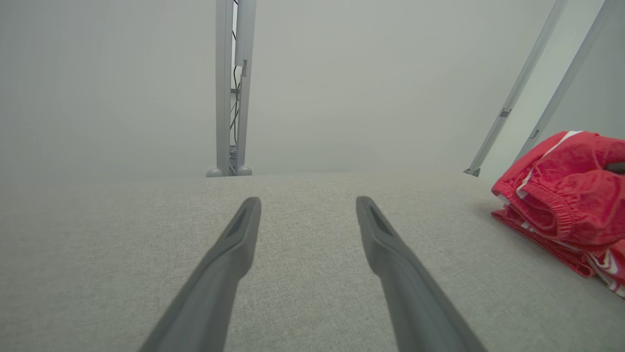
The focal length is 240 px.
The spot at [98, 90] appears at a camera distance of 430 mm.
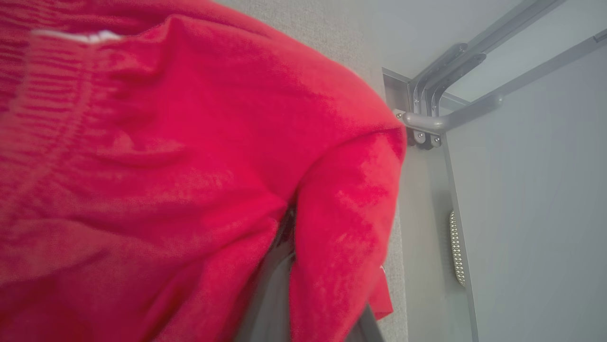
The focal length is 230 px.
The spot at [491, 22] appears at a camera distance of 476 mm.
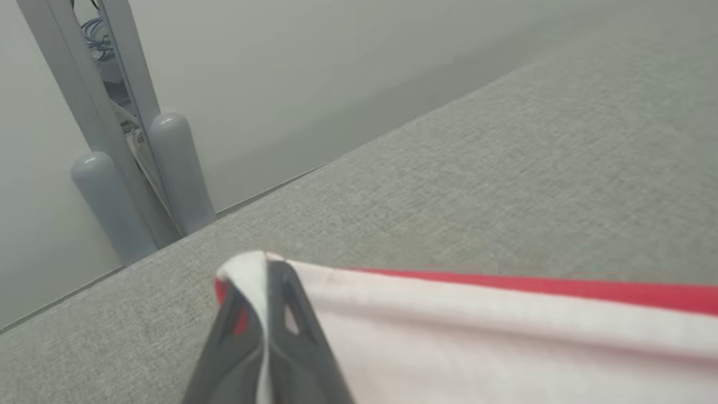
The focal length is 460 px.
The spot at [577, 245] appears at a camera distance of 192 mm.
